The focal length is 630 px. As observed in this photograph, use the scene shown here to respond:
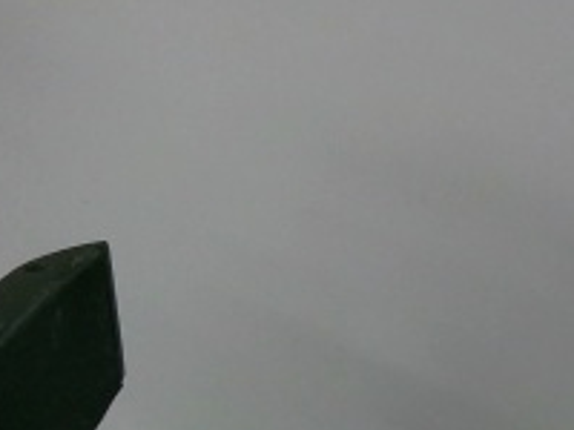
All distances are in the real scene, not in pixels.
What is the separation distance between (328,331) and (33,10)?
0.203m

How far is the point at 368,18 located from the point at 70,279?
200 mm

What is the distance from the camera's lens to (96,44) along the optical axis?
10.23 inches

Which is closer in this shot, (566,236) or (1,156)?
(566,236)

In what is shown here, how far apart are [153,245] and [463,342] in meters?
0.095

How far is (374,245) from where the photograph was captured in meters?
0.182

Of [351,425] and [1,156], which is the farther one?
[1,156]

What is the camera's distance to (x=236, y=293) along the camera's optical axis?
177 mm

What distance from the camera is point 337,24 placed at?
25.3 cm

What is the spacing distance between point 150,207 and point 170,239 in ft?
0.049

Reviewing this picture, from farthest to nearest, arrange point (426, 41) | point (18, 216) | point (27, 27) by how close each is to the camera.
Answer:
point (27, 27), point (426, 41), point (18, 216)

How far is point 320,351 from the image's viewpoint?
0.163 metres

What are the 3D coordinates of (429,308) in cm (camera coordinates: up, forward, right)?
(-2.5, 16.6, 3.9)

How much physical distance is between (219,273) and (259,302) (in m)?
0.016

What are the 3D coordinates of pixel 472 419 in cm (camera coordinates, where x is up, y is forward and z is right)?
(-5.0, 14.6, 4.5)

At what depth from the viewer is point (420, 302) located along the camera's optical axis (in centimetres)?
16.8

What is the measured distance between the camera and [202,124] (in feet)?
0.733

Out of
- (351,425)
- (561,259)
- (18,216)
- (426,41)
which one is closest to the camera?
(351,425)

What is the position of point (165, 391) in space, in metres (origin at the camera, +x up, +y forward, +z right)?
(-0.045, 0.161, -0.030)

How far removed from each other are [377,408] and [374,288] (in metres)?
0.035

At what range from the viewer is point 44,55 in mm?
258

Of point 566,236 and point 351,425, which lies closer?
point 351,425

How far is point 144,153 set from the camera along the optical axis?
0.217m
